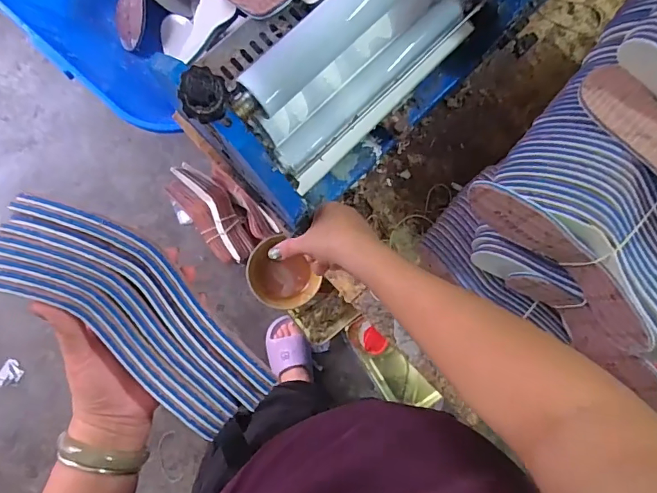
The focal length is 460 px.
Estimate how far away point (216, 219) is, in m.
1.070
